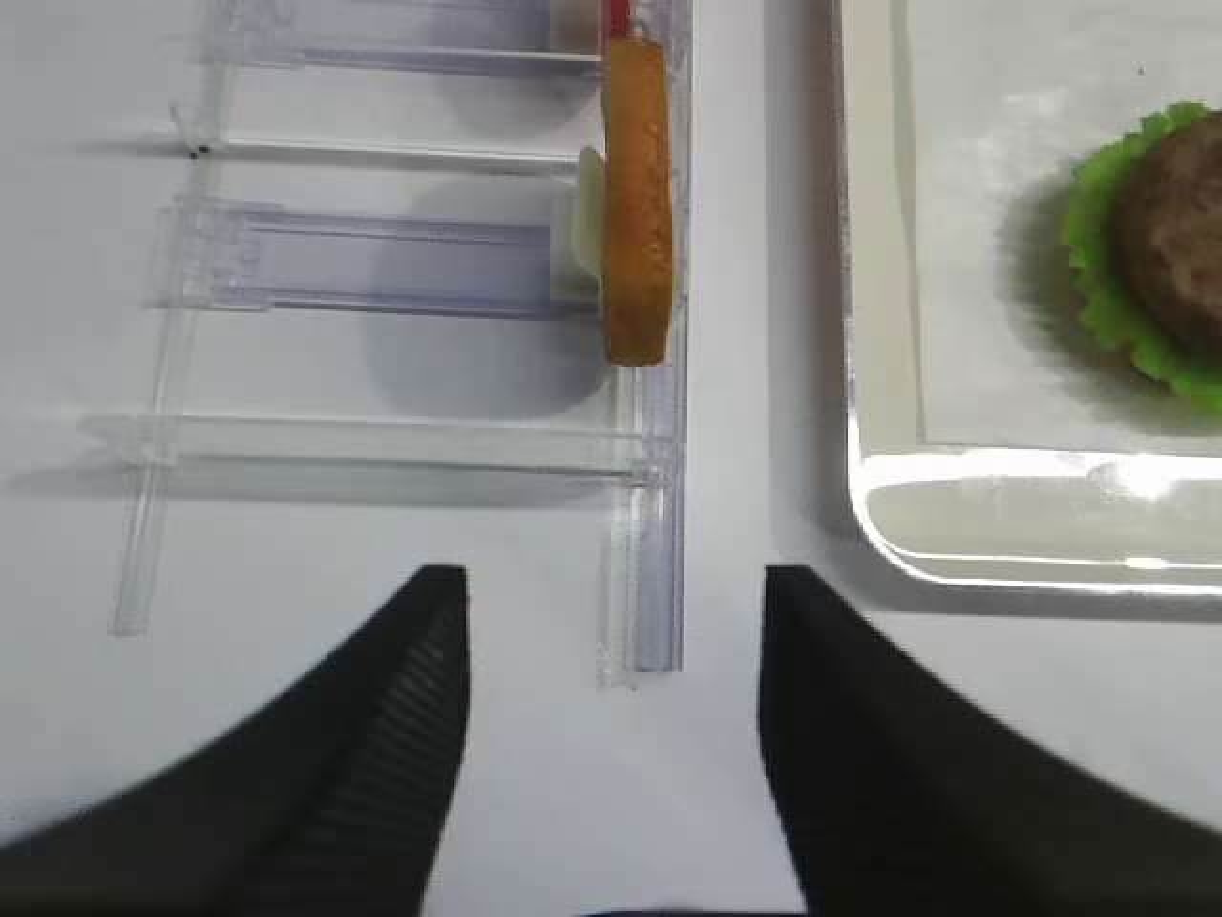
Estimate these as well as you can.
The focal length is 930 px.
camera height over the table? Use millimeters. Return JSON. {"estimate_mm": 321}
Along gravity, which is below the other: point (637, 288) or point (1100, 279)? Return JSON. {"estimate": "point (1100, 279)"}
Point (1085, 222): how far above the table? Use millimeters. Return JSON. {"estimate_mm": 24}
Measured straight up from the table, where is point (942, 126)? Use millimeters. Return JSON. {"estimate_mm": 0}
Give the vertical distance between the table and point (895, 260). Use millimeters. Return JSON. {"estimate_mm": 0}
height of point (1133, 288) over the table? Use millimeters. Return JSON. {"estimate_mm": 29}
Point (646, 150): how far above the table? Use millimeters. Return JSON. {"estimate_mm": 99}
